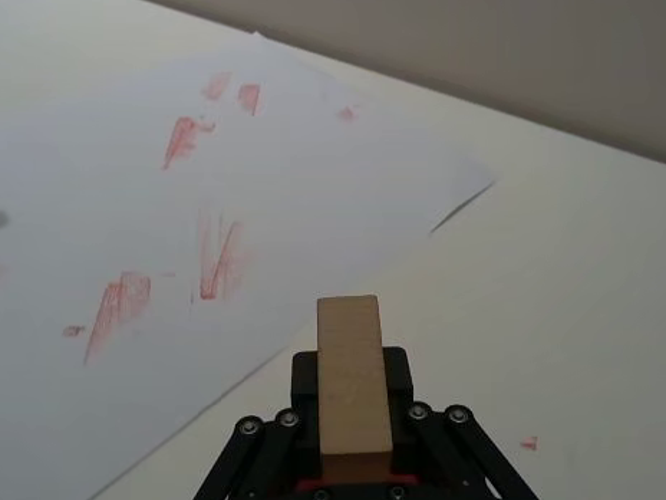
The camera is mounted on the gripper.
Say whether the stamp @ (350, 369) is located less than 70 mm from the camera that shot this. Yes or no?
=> no
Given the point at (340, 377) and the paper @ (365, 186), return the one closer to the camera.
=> the point at (340, 377)
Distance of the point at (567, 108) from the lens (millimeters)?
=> about 357 mm
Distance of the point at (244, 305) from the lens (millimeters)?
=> about 244 mm
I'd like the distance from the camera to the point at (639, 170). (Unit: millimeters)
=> about 334 mm
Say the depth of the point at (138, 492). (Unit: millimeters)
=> about 188 mm
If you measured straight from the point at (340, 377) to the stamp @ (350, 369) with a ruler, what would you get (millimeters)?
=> about 3 mm
